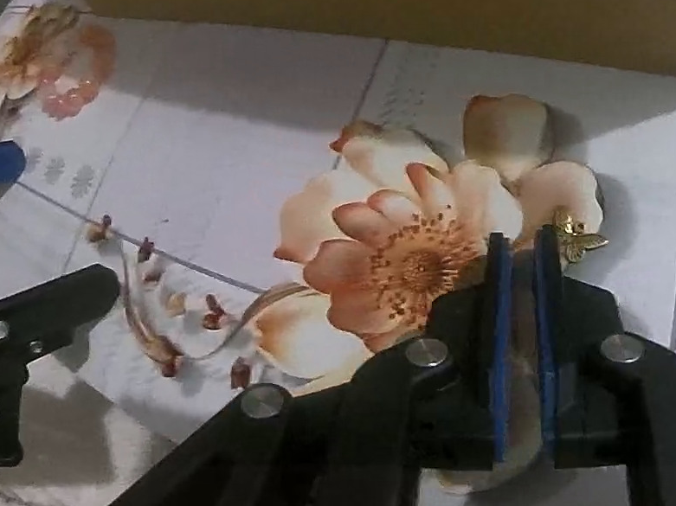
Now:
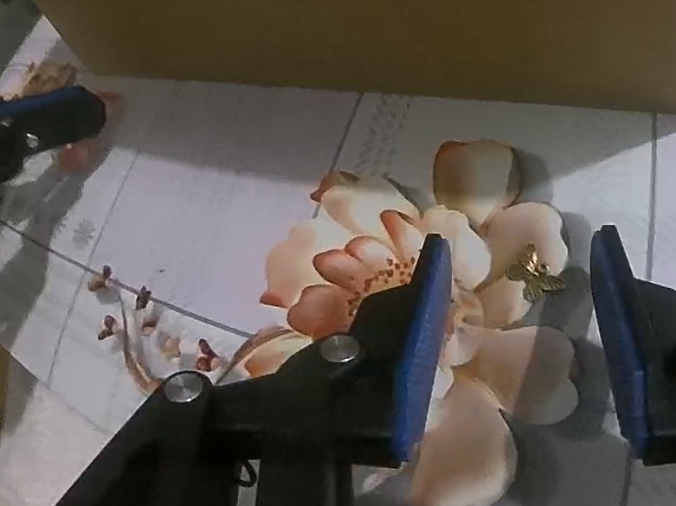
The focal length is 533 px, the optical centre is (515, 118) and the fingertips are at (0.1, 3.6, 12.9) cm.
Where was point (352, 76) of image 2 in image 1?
[374, 24]
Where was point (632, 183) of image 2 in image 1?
[668, 149]
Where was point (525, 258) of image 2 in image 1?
[559, 219]
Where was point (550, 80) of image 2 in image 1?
[583, 39]
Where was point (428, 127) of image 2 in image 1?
[456, 80]
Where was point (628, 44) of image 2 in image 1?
[675, 8]
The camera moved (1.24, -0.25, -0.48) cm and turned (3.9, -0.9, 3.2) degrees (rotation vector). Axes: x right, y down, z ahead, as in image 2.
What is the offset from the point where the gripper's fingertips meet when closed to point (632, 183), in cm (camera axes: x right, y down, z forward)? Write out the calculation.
Match in image 1: (668, 149)
Lens distortion: small
With the camera's turn undone = (668, 149) rotated by (-3.9, 0.9, -3.2) degrees = (681, 177)
Parallax in x = 681 − 632 = 49 px
Pixels from centre = 681 − 515 = 166 px
Depth = (focal length × move right − pixels from centre × move ahead) / parallax = (533 × 1.24 − 166 × (-0.48)) / 49 = (660.92 − (-79.68)) / 49 = 740.6 / 49 = 15.1 cm
Right of the camera = (x − centre x) × depth / focal length = (632 − 515) × 15.1 / 533 = 3.3 cm
Down from the camera = (y − centre y) × depth / focal length = (183 − 118) × 15.1 / 533 = 1.8 cm
From the fingertips = (right, down, depth) − fingertips = (3.3, 1.8, 15.1) − (0.1, 3.6, 12.9) = (3.2, -1.8, 2.2) cm
Between the fingers? no
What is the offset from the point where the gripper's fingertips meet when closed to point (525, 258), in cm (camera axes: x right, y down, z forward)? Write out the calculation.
Match in image 1: (559, 219)
Lens distortion: small
With the camera's turn undone = (559, 219) rotated by (-3.9, 0.9, -3.2) degrees = (575, 254)
Parallax in x = 575 − 525 = 50 px
Pixels from centre = 575 − 515 = 60 px
Depth = (focal length × move right − pixels from centre × move ahead) / parallax = (533 × 1.24 − 60 × (-0.48)) / 50 = (660.92 − (-28.8)) / 50 = 689.72 / 50 = 13.8 cm
Right of the camera = (x − centre x) × depth / focal length = (525 − 515) × 13.8 / 533 = 0.3 cm
Down from the camera = (y − centre y) × depth / focal length = (258 − 118) × 13.8 / 533 = 3.6 cm
From the fingertips = (right, down, depth) − fingertips = (0.3, 3.6, 13.8) − (0.1, 3.6, 12.9) = (0.2, 0.0, 0.9) cm
Between the fingers? maybe
